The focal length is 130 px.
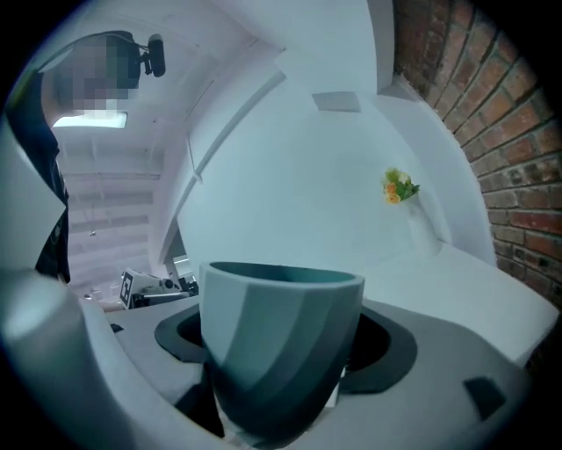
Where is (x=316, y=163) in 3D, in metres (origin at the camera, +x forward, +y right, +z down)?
(0.653, 0.182, -0.331)

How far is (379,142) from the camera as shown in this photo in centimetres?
46.1

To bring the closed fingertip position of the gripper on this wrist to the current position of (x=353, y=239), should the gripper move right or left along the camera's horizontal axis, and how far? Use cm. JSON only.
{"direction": "right", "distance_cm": 35.8}

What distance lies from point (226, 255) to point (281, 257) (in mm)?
579

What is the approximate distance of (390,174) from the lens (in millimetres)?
353

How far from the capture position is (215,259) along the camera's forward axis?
4.091 feet

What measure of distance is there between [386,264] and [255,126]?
3.918ft

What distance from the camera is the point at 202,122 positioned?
1.11 meters

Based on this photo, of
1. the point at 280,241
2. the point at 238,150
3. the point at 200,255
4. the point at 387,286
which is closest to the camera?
the point at 387,286

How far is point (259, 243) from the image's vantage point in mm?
911

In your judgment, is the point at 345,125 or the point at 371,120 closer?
the point at 371,120

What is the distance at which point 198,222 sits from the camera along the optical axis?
53.68 inches

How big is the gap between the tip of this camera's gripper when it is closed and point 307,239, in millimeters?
641

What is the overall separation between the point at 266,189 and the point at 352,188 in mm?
509

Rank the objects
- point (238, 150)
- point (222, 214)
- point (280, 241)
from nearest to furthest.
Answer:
point (280, 241)
point (238, 150)
point (222, 214)

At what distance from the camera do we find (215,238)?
1195mm

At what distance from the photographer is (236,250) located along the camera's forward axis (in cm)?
104.9

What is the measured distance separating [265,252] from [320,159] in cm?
66.9

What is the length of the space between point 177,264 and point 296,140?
584.5 centimetres

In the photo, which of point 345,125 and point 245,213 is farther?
point 245,213

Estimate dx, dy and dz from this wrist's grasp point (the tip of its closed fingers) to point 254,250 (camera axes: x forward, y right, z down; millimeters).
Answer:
(840, -197, 126)

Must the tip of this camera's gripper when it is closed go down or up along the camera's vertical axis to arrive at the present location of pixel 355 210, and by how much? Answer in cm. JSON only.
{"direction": "up", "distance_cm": 12.9}

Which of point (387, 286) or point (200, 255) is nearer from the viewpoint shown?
point (387, 286)

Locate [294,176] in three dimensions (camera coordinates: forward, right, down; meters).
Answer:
(0.724, 0.071, -0.285)

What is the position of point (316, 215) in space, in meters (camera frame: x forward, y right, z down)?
(0.689, 0.183, -0.056)

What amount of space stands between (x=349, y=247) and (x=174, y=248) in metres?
3.99

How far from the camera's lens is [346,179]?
1.928 ft
